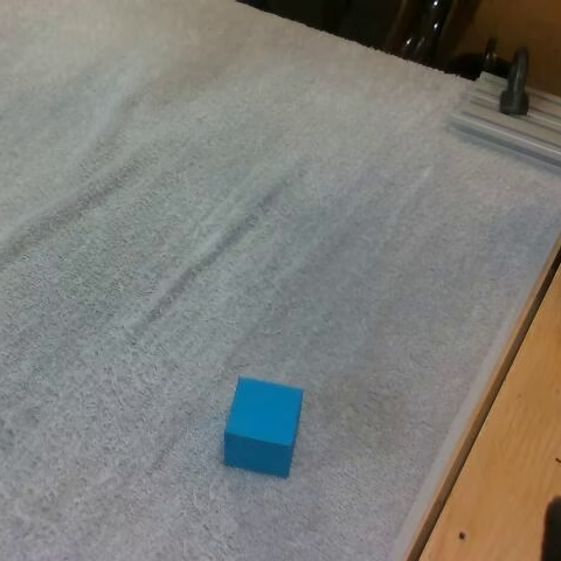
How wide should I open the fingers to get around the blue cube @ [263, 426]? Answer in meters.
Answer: About 0.031 m
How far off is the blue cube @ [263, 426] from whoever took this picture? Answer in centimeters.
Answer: About 31.1 cm
